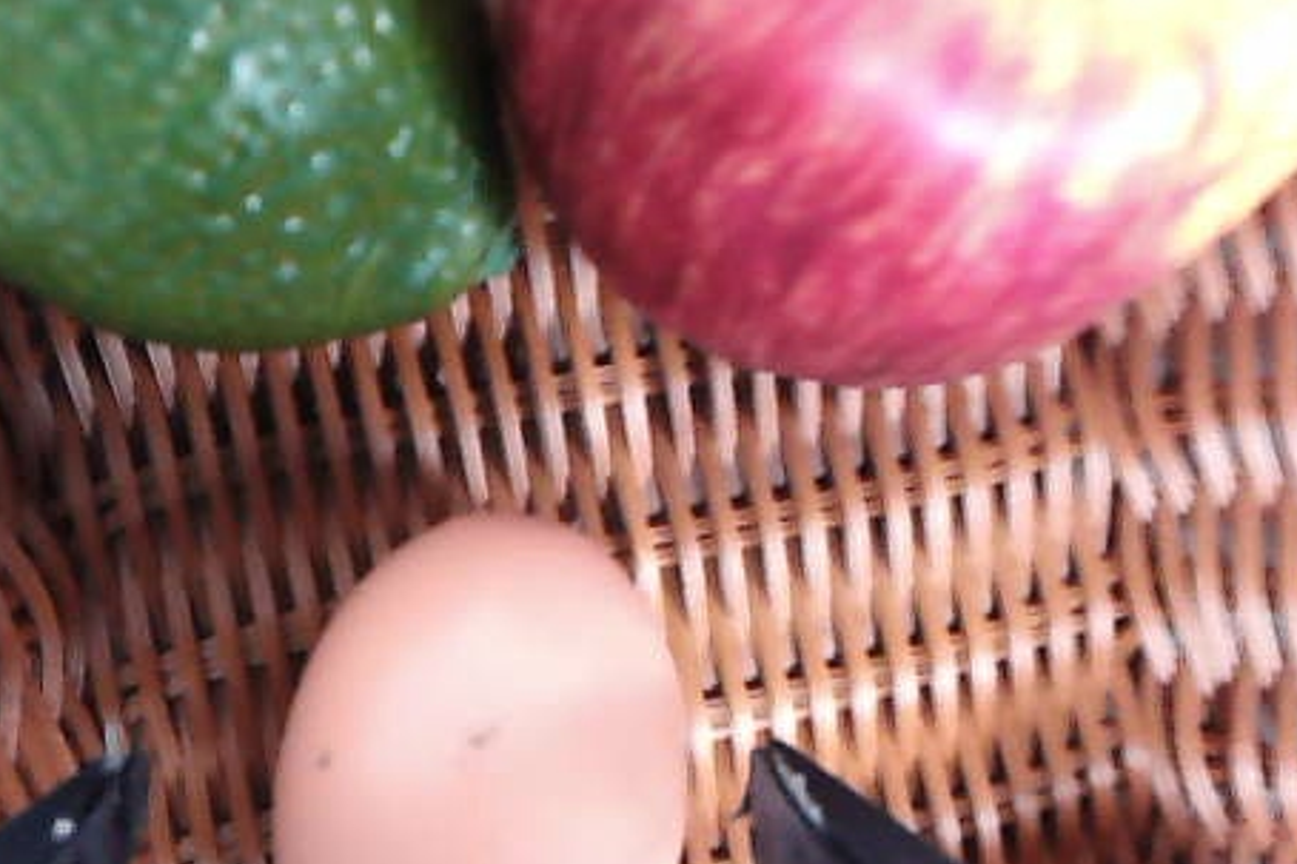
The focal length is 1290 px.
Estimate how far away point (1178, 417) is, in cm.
15.0
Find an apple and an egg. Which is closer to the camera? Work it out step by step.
Apple: pixel (899, 75), depth ≈ 8.6 cm
Egg: pixel (483, 762), depth ≈ 12.2 cm
Comparison: 8.6 < 12.2
Answer: apple
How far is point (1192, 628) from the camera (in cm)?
15.4
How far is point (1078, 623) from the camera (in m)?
0.162
